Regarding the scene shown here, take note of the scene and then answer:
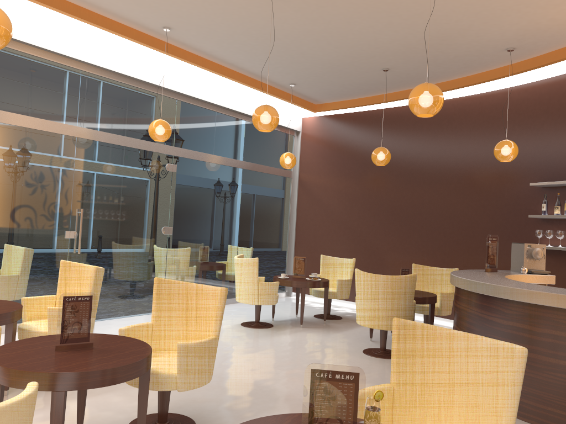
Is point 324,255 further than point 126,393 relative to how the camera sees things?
Yes

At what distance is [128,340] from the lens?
3164 mm

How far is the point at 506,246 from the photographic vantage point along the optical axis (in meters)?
7.38

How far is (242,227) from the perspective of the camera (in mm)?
9160

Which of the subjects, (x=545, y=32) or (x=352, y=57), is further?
(x=352, y=57)

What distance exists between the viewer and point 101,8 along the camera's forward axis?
598cm

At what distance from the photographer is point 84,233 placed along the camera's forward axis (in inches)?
261

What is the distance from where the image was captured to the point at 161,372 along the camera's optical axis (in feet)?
10.6

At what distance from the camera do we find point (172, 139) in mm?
7792

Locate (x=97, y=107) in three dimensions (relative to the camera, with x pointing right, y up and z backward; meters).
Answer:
(-2.56, 1.44, -6.74)

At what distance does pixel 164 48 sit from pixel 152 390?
519cm

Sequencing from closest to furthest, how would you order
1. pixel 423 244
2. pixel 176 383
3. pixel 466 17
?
pixel 176 383, pixel 466 17, pixel 423 244

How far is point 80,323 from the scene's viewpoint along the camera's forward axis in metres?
2.90

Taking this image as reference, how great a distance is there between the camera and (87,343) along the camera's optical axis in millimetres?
2926

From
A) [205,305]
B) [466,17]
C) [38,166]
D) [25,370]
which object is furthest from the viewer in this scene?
[38,166]

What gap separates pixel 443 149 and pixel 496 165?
3.31 feet

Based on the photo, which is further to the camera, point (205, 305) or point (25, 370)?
point (205, 305)

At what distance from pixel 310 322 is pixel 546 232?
360cm

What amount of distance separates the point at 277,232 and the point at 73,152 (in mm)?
4577

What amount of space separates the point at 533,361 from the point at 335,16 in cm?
425

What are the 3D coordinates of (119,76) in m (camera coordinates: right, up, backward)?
(-2.33, 1.93, -6.99)

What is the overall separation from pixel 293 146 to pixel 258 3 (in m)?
4.86

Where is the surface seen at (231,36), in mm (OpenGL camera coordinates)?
(-693, 2377, -6639)
